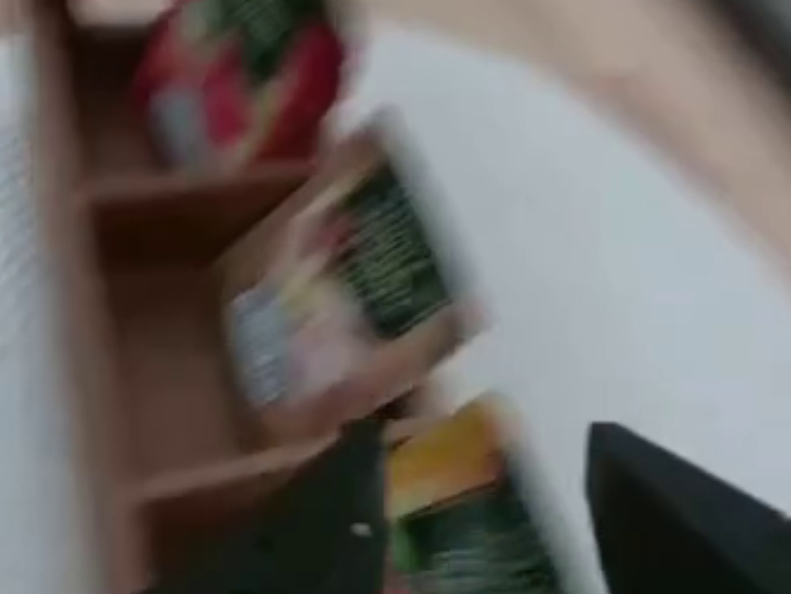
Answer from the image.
Which is nearer the gripper, the pale sachet at (342, 297) or the orange sachet at (470, 564)?
Answer: The orange sachet
